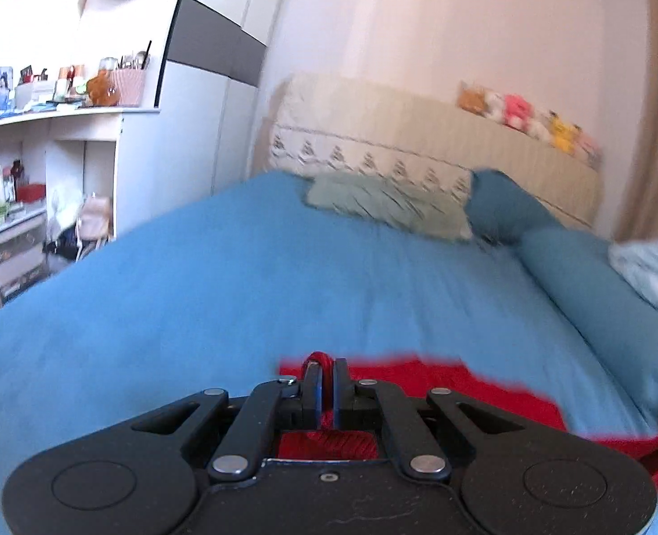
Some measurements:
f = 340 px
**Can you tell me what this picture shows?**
A black gripper is pinching a piece of red fabric over a bed with blue bedding in a bedroom.

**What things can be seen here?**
A black gripper, red fabric, a bed with blue bedding, pillows, a cream headboard, plush toys, a white and gray cabinet, cluttered shelves and a curtain.

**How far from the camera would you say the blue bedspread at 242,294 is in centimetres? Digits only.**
57.8

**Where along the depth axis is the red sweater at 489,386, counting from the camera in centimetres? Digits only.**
46.5

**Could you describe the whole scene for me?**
A bedroom is seen from above a gripper that is holding red knitted-looking cloth on a bed spread with blue fabric. The bed has a cream headboard with a row of small plush toys on top, and several pillows lie on it. To the left are a white cabinet with a dark gray band and shelves holding assorted small items.

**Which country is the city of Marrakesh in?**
Marrakesh is in Morocco.

